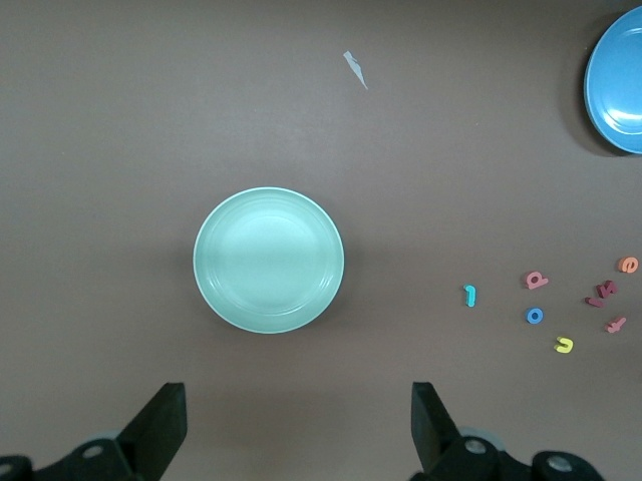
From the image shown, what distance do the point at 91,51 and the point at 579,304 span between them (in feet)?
2.51

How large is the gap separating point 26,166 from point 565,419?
2.857ft

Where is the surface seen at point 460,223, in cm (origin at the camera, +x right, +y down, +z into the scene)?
(19.6, -3.0, 55.6)

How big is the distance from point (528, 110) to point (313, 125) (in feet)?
0.99

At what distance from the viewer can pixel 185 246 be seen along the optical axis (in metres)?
0.52

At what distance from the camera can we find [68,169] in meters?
0.49

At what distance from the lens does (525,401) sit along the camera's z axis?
61.4 cm

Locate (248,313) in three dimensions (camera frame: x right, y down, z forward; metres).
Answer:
(-0.104, 0.094, 0.534)

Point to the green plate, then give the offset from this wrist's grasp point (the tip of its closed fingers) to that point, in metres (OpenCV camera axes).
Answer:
[268, 260], offset (-0.066, -0.042, 0.369)

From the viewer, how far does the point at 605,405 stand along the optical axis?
0.63 meters

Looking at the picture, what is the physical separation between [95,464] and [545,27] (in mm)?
658

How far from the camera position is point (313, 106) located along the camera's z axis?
0.51 metres

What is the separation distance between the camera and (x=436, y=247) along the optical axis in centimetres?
55.8

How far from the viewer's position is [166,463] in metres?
0.13

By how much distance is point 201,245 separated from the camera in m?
0.50

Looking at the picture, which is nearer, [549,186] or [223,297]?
[223,297]

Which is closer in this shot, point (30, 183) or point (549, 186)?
point (30, 183)
